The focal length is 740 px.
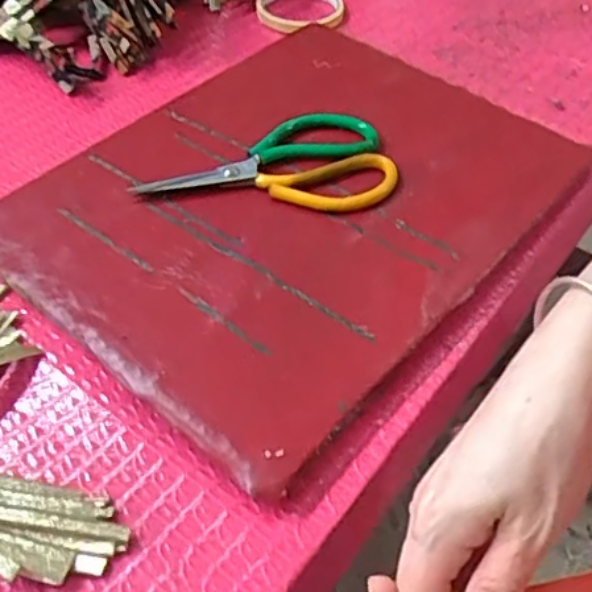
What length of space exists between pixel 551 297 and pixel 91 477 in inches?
10.77

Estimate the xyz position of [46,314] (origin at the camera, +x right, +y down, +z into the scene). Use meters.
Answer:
(-0.161, 0.012, 0.486)

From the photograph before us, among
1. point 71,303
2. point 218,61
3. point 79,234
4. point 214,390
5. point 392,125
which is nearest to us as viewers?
point 214,390

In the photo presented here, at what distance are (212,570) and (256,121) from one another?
0.360 m

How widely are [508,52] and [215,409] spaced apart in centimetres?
49.7

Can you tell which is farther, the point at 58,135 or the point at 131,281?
the point at 58,135

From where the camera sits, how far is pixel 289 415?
42.5 centimetres

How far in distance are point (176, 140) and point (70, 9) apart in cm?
22.0

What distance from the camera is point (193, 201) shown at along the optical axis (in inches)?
21.63

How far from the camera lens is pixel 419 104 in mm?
651

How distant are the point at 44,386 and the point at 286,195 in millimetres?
216

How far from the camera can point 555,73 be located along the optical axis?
0.713 meters

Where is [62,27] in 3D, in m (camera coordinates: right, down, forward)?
(-0.224, -0.259, 0.728)

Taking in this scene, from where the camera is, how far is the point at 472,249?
51.2 centimetres

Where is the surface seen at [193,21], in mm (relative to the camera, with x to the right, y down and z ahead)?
(-105, -282, 772)

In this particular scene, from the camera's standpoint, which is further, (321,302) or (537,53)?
(537,53)

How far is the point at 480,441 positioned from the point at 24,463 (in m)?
0.282

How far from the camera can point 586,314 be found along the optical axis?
27.7 cm

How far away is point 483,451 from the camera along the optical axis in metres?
0.262

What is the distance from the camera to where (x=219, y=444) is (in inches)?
16.40

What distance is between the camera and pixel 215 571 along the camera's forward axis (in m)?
0.386

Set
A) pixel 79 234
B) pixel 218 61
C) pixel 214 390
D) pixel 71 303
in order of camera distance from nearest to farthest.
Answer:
1. pixel 214 390
2. pixel 71 303
3. pixel 79 234
4. pixel 218 61
